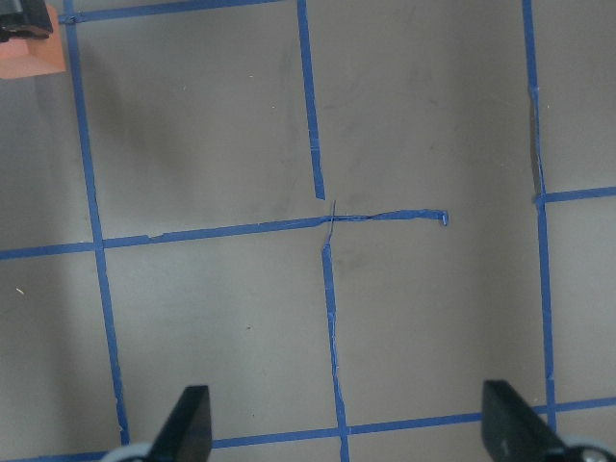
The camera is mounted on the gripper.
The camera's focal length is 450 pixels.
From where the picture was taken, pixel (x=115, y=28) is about 465 mm away.
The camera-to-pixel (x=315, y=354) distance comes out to 500 mm.
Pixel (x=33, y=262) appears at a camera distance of 487 mm.
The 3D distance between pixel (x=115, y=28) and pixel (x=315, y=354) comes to 410 mm.
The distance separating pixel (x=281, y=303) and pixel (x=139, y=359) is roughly 172 mm.
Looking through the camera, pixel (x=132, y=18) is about 465 mm away.
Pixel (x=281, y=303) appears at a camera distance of 494 mm.
